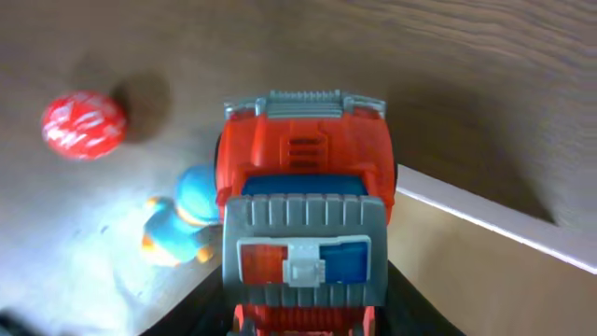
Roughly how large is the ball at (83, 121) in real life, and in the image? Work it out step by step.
Physical size ≈ 6.3 cm
Endpoints: (83, 91), (83, 160)
Size in the image = 160 − 91 = 69 px
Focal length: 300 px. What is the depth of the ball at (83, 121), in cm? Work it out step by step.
Distance from the camera = focal length × physical size ÷ size in the image = 300 × 6.3 ÷ 69 = 27.4 cm
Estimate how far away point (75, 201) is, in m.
0.35
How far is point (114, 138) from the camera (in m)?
0.28
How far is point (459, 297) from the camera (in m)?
0.24
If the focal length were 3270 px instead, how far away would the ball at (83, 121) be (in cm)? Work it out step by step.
Distance from the camera = focal length × physical size ÷ size in the image = 3270 × 6.3 ÷ 69 = 298.6 cm
